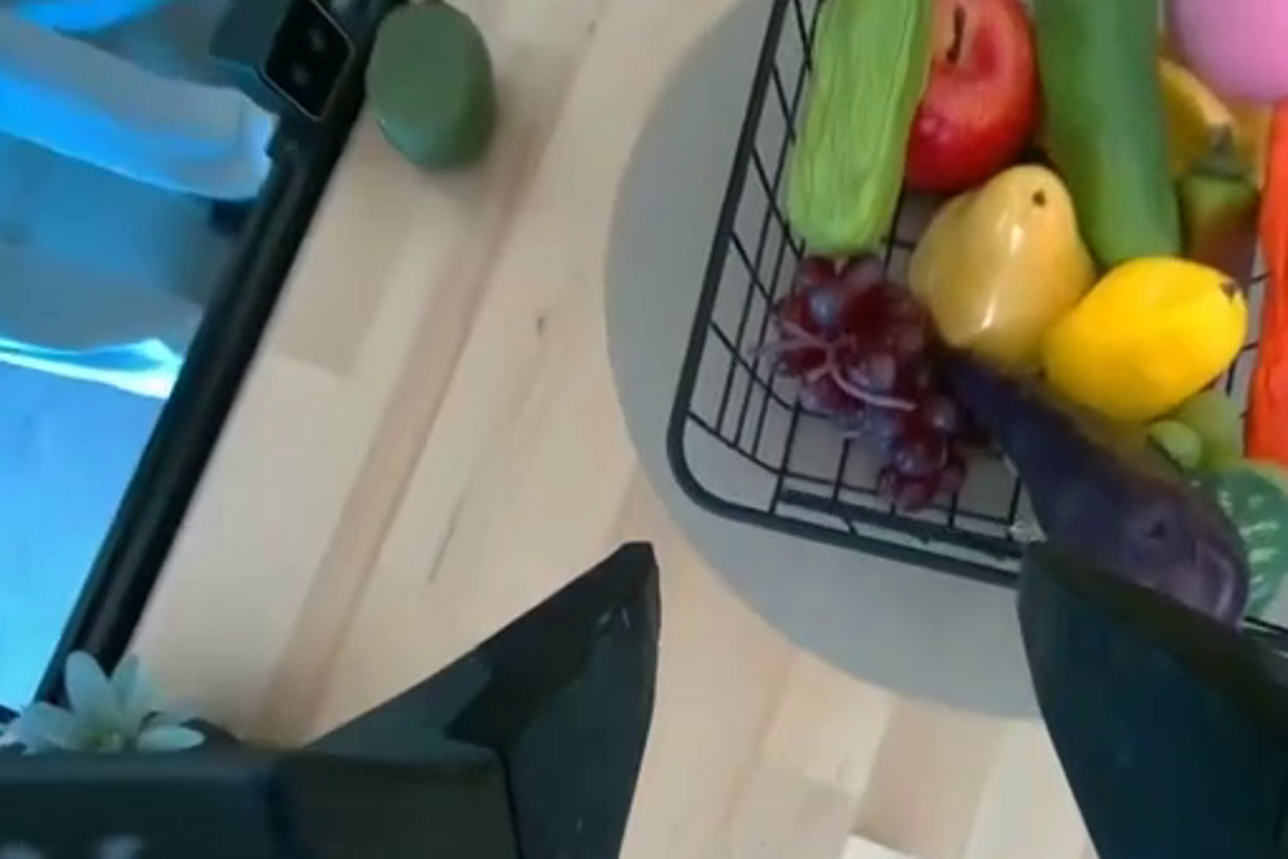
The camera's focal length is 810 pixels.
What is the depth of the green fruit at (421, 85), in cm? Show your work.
Real span ≈ 5.4 cm
Opposite edges: (367, 85), (493, 85)
Span in the image = 493 − 367 = 126 px
Depth = focal length × real span / span in the image = 810 × 5.4 / 126 = 34.7 cm
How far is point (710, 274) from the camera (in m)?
0.251
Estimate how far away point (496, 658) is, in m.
0.073
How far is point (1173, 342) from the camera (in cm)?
26.0
